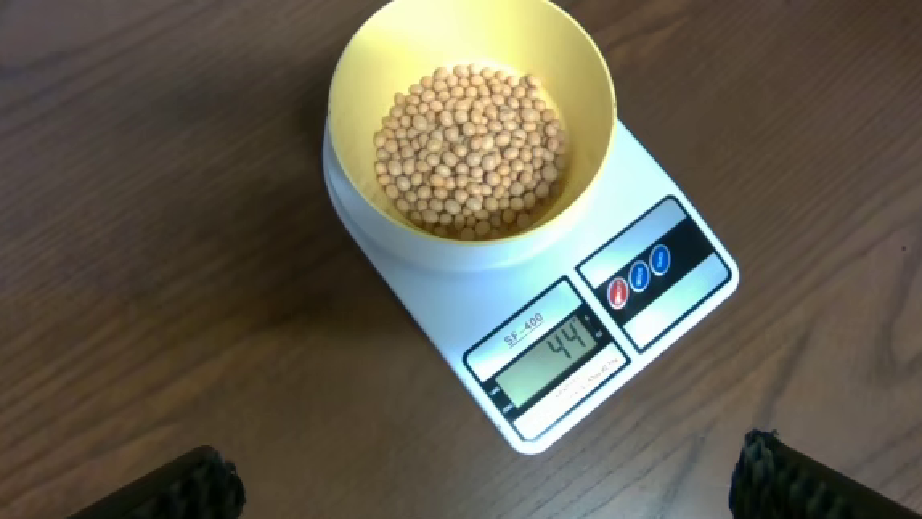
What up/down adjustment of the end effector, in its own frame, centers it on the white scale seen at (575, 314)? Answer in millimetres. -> The gripper's vertical error to the white scale seen at (575, 314), expressed in its own frame, is 56 millimetres down.
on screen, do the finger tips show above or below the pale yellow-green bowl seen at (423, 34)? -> The finger tips appear below the pale yellow-green bowl seen at (423, 34) in the picture.
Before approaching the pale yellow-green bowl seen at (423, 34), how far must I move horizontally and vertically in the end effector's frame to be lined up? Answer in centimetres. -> It's 2.9 centimetres to the left and 7.2 centimetres up in the gripper's frame.
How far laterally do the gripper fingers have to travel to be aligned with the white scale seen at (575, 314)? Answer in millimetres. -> Something like 46 millimetres to the right.
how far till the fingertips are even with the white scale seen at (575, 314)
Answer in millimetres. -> About 162 millimetres.
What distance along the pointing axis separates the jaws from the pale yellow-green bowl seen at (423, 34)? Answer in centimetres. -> 19.8 centimetres in the pointing direction.
